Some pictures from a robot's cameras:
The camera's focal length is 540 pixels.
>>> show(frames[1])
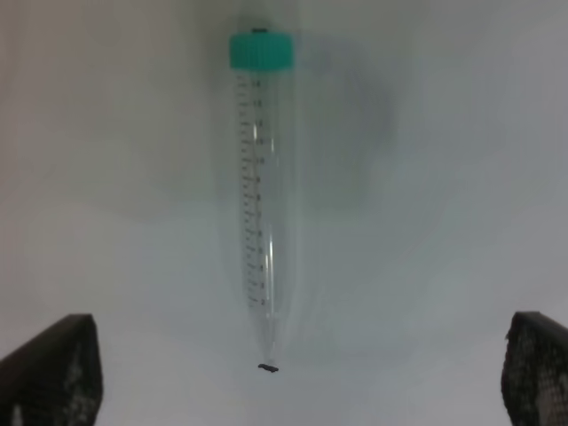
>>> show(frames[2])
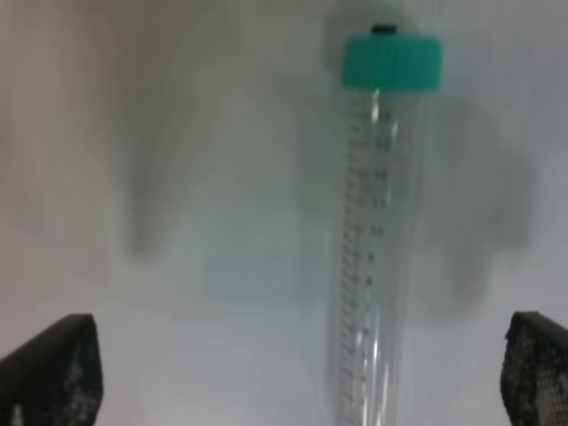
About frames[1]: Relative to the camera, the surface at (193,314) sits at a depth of 19.8 cm.
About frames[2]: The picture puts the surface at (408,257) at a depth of 13.4 cm.
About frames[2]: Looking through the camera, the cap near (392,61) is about 10.8 cm away.
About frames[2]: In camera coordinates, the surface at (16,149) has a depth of 13.0 cm.
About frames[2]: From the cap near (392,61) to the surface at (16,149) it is 8.9 cm.
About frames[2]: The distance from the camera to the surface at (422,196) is 13.0 cm.
